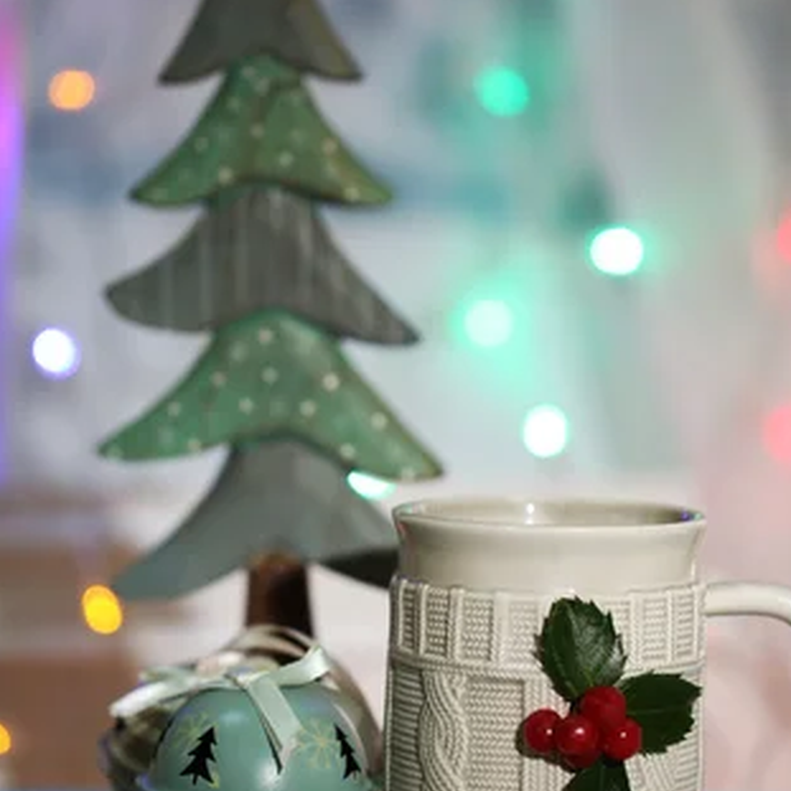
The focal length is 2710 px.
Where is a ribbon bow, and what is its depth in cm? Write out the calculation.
Position in the image: (240, 677)
Edge pixels: (118, 698), (329, 672)
Apparent size = √((329 - 118)² + (698 - 672)²) = 213 px
Real size ≈ 5.7 cm
Distance from the camera = focal length × real size / apparent size = 2710 × 5.7 / 213 = 72.5 cm
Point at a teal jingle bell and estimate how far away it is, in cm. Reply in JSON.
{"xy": [258, 789], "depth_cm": 68.9}
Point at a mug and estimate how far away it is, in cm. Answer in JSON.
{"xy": [502, 677], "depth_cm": 68.2}
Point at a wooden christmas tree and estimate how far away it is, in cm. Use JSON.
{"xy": [263, 288], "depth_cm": 87.6}
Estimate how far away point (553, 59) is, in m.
1.099
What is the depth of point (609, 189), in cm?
109.5
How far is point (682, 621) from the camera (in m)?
0.696
